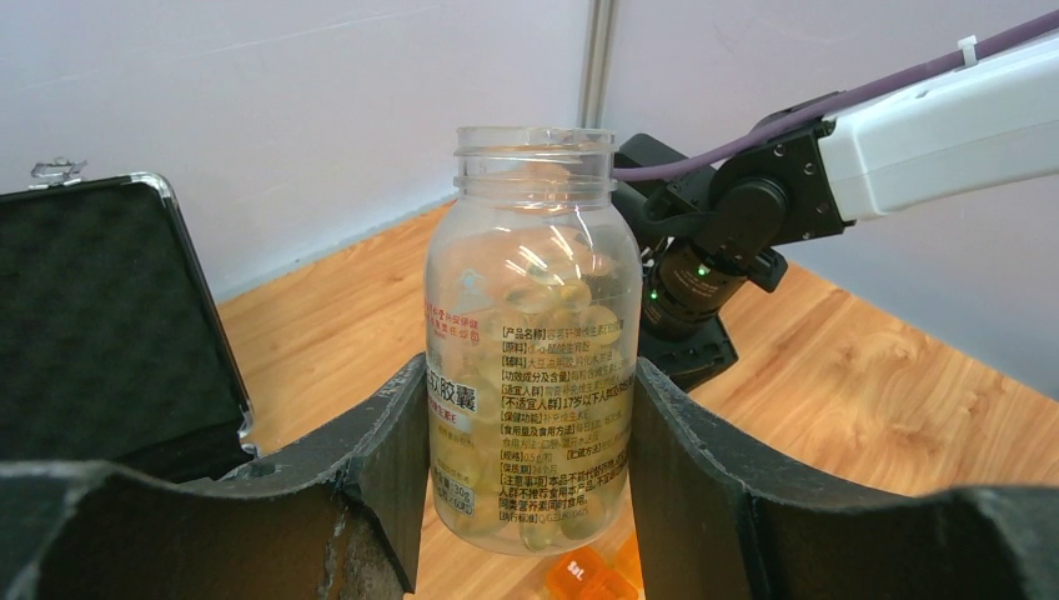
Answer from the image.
**Question:** Estimate the bottle's real width, not how big it looks in the image. Give it in meters.
**Answer:** 0.046

**Question:** Measure the bottle for me, longest side. Give it in meters.
**Answer:** 0.089

